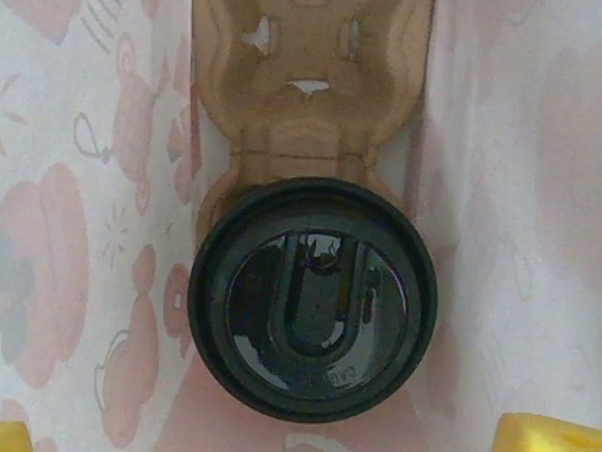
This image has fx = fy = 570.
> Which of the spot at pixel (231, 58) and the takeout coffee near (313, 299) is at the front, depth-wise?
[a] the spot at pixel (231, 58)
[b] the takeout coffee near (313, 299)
[b]
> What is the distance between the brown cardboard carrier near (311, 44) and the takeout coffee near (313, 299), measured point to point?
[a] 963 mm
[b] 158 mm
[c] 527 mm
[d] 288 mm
[b]
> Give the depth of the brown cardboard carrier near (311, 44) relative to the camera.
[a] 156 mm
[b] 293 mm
[b]
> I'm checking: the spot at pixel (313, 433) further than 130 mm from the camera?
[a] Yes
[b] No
[a]
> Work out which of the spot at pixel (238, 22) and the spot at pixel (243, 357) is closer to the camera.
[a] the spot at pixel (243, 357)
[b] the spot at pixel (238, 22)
[a]
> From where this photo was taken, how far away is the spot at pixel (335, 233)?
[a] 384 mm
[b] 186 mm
[b]
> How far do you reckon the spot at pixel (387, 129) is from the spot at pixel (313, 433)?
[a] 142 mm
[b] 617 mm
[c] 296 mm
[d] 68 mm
[a]
